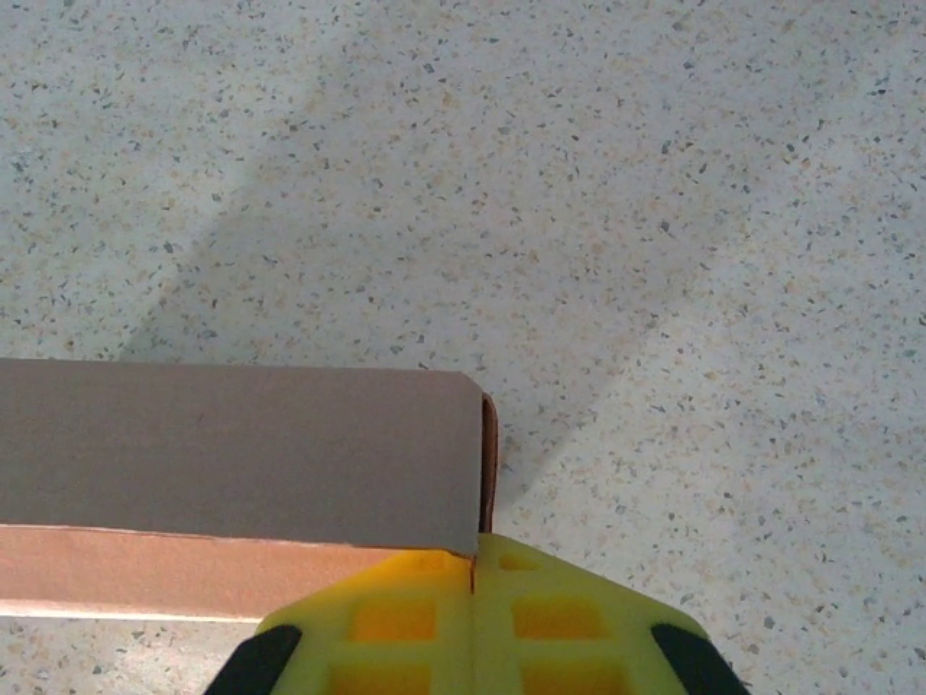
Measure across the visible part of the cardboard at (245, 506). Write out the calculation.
Real size ≈ 4.6 cm
Edge pixels: (243, 617), (249, 366)
Size in pixels = √((249 - 243)² + (617 - 366)²) = 251 px
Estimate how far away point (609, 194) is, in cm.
21.6
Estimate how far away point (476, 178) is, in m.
0.218
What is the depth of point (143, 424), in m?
0.099
